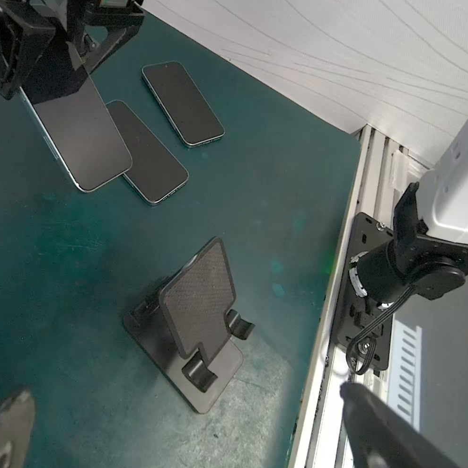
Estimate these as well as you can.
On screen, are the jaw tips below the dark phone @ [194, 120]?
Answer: Yes.
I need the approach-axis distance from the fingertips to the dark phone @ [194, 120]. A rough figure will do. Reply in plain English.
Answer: For the fingertips to be even with the dark phone @ [194, 120], the arm must advance 0.41 meters.
